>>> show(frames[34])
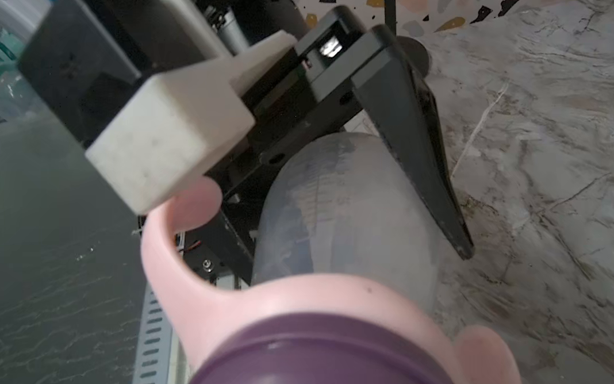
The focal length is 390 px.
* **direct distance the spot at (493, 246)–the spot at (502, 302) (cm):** 5.9
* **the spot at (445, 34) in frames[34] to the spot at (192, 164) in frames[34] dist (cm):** 65.3
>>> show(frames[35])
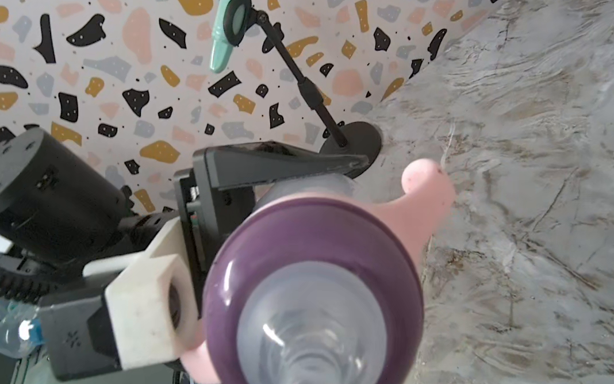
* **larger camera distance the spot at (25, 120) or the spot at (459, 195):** spot at (25, 120)
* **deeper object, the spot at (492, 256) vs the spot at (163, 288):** spot at (492, 256)
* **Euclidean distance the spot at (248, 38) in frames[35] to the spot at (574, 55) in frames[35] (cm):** 48.3
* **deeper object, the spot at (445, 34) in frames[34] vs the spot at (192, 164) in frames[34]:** spot at (445, 34) in frames[34]
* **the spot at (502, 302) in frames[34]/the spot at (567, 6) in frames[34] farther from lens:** spot at (567, 6) in frames[34]
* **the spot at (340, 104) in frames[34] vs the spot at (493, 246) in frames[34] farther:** spot at (493, 246) in frames[34]
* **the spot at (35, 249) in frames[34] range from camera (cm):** 54.2
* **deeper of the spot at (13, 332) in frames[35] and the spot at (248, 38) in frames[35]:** spot at (13, 332) in frames[35]
